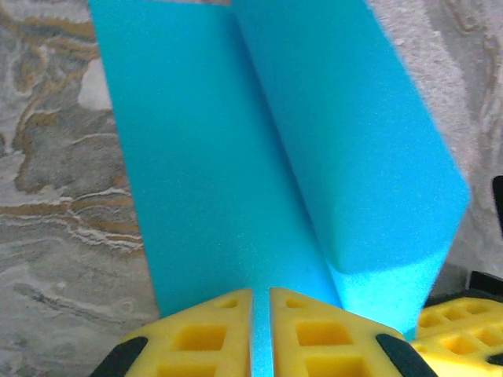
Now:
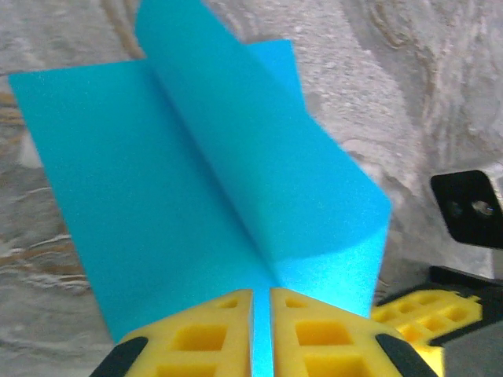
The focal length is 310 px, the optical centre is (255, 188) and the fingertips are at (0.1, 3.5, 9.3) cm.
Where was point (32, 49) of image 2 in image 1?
out of view
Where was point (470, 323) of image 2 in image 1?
out of view
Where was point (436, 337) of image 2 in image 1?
[495, 354]
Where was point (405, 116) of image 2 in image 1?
[464, 109]
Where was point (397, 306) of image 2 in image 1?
[440, 311]
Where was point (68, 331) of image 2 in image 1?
[111, 294]
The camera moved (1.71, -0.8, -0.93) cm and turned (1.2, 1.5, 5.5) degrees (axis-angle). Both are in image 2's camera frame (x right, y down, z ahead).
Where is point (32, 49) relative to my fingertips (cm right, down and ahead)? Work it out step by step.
In image 1: out of view, so can't triangulate
Estimated depth ≈ 8.3 cm
Right of the camera = (x - centre x) · depth / focal length = (32 - 255) · 8.3 / 310 = -6.0 cm
Down from the camera = (y - centre y) · depth / focal length = (49 - 188) · 8.3 / 310 = -3.7 cm
Offset = (right, down, depth) - fingertips = (-6.0, -3.7, 8.3) - (0.1, 3.5, 9.3) = (-6.1, -7.2, -1.0) cm
Between the fingers? no
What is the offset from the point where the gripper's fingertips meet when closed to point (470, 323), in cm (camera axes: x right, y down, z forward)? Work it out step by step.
In image 1: out of view, so can't triangulate
Estimated depth ≈ 12.3 cm
Right of the camera ≈ 8.7 cm
Down from the camera ≈ 5.5 cm
Offset = (right, down, depth) - fingertips = (8.7, 5.5, 12.3) - (0.1, 3.5, 9.3) = (8.6, 2.0, 3.0) cm
Between the fingers? no
